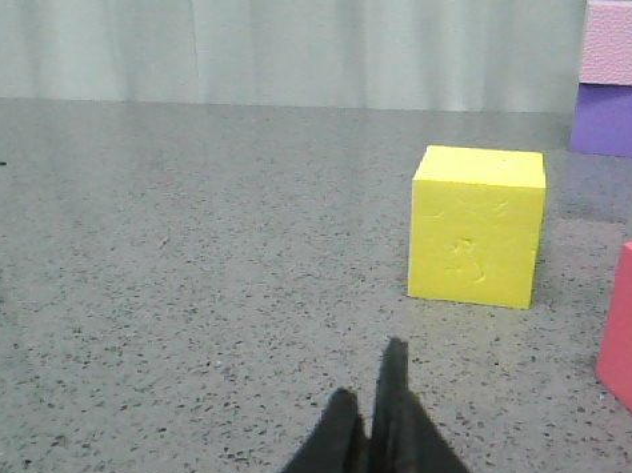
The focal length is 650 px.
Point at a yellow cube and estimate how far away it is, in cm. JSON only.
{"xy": [475, 225], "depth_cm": 30.3}
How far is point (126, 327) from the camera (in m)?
0.295
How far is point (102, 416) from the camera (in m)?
0.239
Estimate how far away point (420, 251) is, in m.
0.314
